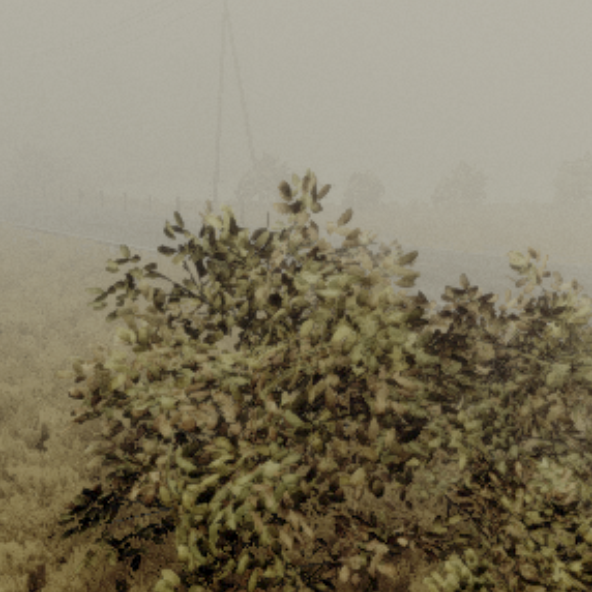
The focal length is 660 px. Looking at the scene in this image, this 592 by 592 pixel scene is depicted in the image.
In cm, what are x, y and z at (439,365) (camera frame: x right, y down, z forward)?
(118, 63, 603)

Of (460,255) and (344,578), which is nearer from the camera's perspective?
(344,578)

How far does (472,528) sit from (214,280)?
3.30 meters

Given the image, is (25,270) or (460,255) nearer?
(25,270)

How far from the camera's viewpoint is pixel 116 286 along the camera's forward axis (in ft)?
17.4

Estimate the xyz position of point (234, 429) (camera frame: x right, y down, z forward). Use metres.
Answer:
(-0.44, 0.93, 4.53)

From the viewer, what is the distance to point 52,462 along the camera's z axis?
789 centimetres

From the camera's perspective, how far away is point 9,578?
18.6 ft

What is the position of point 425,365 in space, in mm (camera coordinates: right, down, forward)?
(1007, 599, 5733)

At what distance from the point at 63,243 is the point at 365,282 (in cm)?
2062

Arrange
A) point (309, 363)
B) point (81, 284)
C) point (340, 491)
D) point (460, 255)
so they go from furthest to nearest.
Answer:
point (460, 255) > point (81, 284) > point (340, 491) > point (309, 363)

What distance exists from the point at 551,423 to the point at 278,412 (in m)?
2.83

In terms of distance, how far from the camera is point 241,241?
5061 millimetres

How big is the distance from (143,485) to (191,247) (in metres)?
2.00

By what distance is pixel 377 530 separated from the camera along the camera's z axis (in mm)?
6368

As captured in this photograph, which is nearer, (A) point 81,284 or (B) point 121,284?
(B) point 121,284

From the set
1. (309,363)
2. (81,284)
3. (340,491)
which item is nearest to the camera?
(309,363)

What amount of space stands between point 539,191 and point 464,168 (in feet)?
86.1

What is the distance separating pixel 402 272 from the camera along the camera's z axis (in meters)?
5.05
